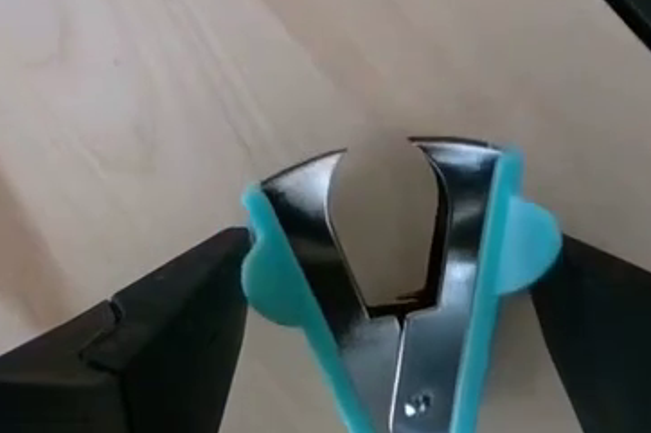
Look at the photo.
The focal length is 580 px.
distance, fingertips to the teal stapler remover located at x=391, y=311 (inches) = 0.4
